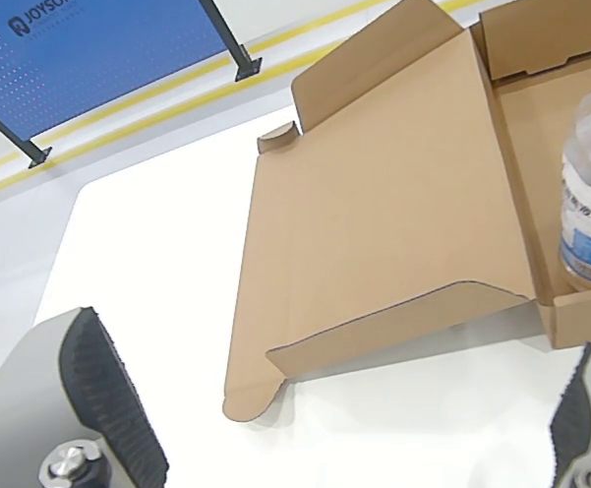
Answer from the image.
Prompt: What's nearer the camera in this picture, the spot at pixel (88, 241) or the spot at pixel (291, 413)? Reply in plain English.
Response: The spot at pixel (291, 413), it seems.

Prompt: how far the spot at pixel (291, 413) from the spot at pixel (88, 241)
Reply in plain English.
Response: approx 424 millimetres

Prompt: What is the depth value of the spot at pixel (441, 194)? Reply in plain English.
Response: 370 millimetres.

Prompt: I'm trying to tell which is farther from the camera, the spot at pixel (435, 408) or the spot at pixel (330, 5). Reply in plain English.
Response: The spot at pixel (330, 5) lies farther out.

